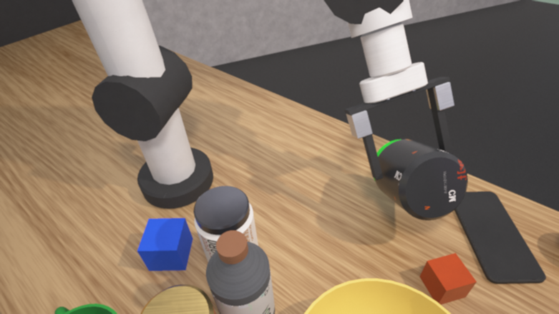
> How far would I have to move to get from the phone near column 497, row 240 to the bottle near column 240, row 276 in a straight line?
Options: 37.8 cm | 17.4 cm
37.8 cm
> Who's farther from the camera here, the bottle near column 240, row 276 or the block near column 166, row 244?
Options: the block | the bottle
the block
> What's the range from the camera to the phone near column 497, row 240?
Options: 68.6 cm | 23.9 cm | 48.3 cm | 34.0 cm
48.3 cm
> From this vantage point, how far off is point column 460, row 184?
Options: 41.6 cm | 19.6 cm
41.6 cm
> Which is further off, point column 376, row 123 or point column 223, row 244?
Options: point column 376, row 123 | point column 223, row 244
point column 376, row 123
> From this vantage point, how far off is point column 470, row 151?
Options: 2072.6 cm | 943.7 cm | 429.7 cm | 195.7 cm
195.7 cm
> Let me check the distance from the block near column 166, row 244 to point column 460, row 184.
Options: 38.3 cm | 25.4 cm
38.3 cm
